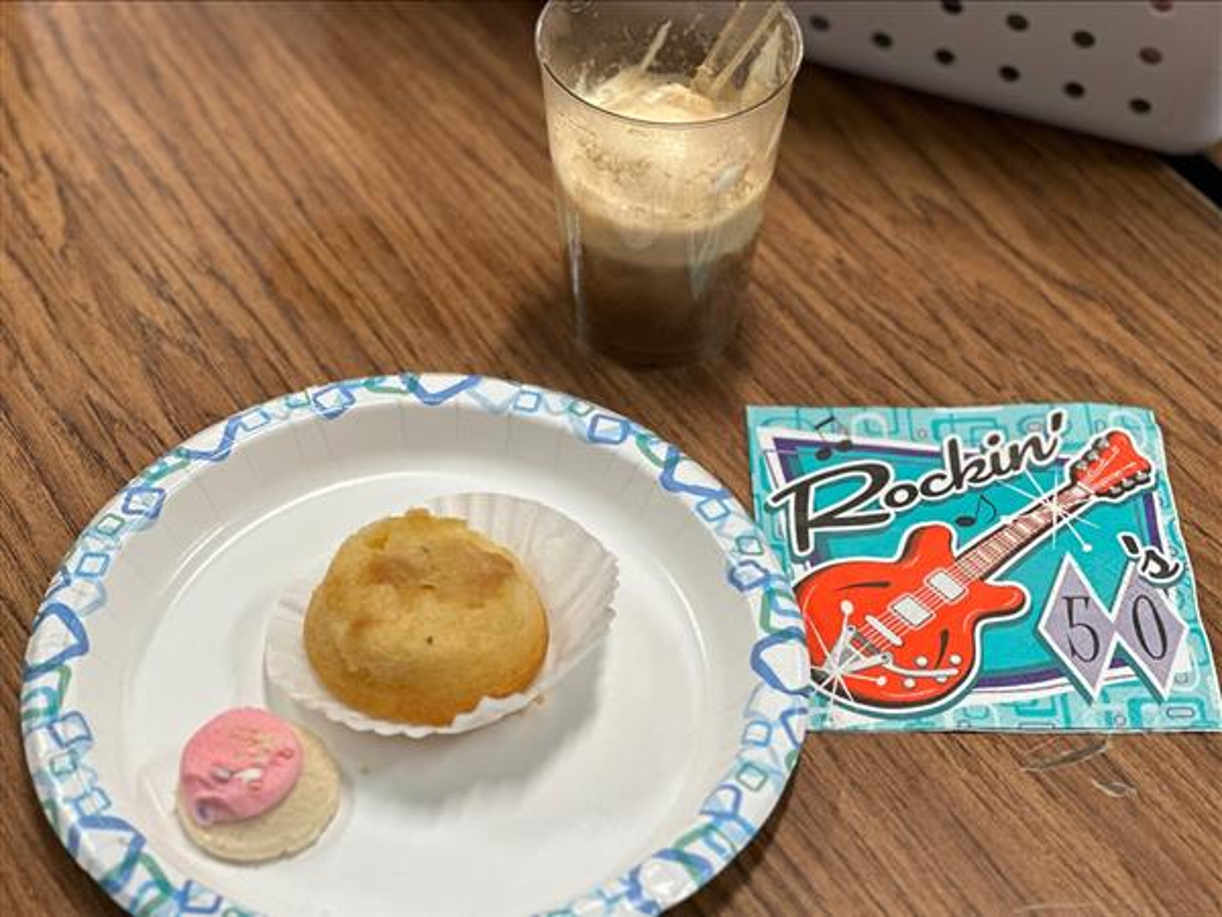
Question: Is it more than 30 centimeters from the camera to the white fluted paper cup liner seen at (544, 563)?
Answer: yes

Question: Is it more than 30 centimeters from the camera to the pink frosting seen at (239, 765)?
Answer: yes

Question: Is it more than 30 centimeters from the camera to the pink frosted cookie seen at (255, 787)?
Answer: yes

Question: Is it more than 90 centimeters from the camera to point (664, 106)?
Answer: no

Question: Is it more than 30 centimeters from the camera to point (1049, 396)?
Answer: yes

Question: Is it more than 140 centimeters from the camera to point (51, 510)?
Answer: no

